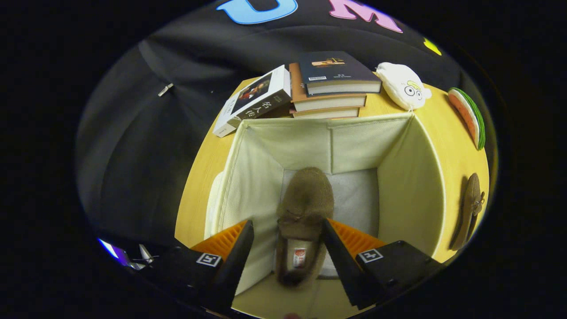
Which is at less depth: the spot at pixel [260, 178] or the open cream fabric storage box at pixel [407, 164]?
the open cream fabric storage box at pixel [407, 164]
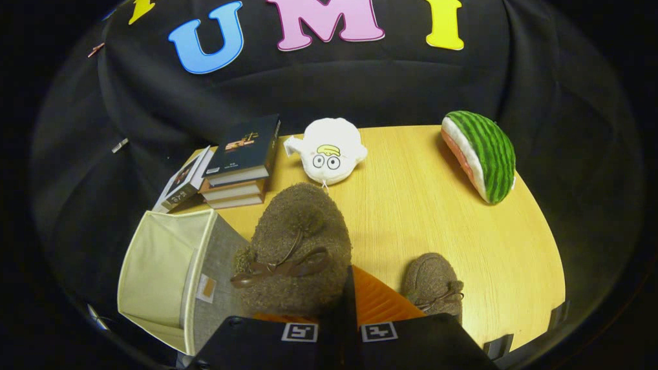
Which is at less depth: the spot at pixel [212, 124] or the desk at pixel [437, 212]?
the desk at pixel [437, 212]
